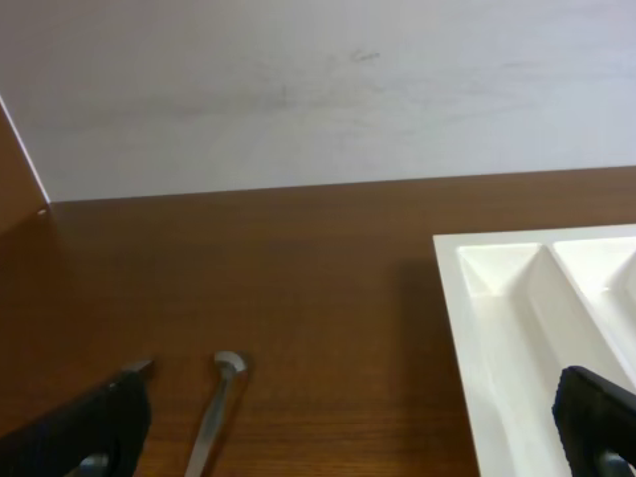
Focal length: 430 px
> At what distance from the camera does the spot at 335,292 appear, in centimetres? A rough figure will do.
roughly 40 cm
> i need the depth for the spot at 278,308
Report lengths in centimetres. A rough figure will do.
roughly 40 cm
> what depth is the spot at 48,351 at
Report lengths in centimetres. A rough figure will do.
roughly 39 cm
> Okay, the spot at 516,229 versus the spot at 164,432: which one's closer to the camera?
the spot at 164,432
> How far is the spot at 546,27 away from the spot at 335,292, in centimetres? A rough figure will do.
roughly 41 cm
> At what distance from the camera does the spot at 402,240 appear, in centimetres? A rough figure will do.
roughly 47 cm
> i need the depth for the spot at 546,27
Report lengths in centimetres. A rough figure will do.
roughly 49 cm
